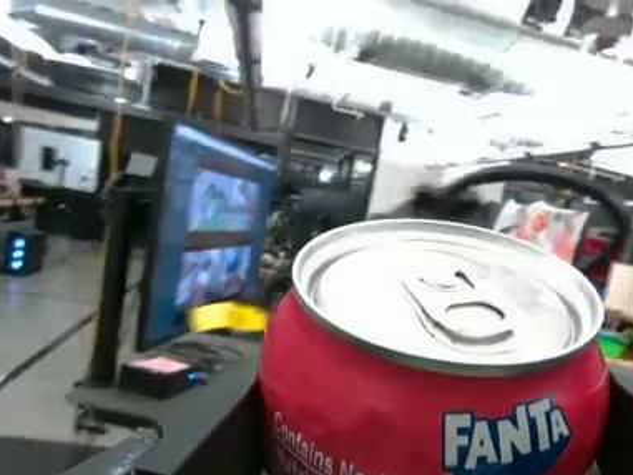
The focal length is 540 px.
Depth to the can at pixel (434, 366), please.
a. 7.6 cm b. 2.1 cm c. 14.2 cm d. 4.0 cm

a

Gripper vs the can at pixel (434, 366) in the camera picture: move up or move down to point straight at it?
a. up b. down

a

